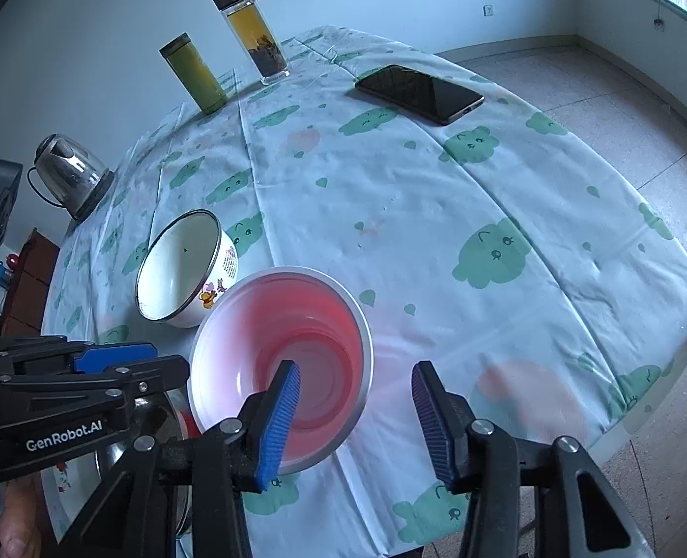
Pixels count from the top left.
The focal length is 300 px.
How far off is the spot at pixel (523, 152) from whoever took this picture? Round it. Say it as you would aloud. nine inches
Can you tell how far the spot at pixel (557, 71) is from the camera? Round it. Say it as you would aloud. fifty-eight inches
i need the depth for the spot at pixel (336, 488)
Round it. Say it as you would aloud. six inches
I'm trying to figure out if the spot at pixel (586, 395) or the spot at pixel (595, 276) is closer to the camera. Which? the spot at pixel (586, 395)
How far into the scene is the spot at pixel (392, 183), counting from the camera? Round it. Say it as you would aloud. ten inches
